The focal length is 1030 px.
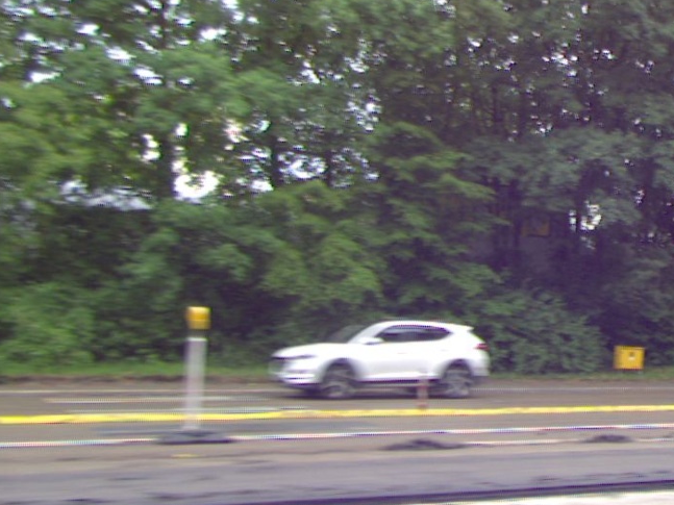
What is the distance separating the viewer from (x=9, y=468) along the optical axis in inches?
409

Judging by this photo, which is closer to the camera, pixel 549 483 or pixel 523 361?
pixel 549 483

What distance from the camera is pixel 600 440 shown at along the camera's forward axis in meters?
12.7

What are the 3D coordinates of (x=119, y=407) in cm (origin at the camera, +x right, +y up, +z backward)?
(-337, -240, -1710)

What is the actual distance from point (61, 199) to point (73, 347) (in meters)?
3.54

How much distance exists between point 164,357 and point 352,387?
5.97 meters

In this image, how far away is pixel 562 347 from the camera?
28.2m

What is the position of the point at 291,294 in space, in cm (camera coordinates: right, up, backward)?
(-106, -103, -2665)

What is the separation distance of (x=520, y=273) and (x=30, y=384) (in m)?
13.1

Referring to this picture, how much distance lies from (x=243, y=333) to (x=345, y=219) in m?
4.16

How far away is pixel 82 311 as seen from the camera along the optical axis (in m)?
24.4

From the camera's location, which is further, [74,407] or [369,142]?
[369,142]

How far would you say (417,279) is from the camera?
89.2 ft

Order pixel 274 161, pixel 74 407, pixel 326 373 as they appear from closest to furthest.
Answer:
pixel 74 407
pixel 326 373
pixel 274 161

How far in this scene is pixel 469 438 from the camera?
12.7 m

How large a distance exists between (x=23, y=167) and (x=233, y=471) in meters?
16.8

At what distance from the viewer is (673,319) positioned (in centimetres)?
3079

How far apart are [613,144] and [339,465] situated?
18.4 m

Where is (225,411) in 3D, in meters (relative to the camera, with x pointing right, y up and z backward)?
(-1.68, -2.40, -16.44)

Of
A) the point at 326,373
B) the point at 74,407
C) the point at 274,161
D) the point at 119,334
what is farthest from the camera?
the point at 274,161

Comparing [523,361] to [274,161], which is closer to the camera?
[523,361]

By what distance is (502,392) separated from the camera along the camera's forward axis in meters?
22.0

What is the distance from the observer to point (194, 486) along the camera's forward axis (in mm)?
9109
